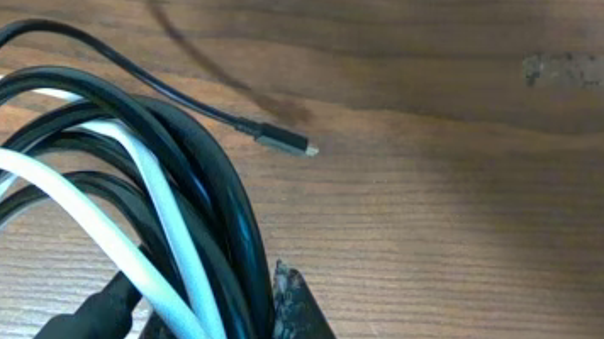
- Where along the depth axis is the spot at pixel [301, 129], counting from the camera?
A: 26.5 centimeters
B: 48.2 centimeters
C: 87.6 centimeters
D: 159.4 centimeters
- A
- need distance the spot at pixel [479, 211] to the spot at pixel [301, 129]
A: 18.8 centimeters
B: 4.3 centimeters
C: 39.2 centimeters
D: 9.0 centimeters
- D
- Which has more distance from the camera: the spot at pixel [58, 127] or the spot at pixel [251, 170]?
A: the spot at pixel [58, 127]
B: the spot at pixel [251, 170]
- B
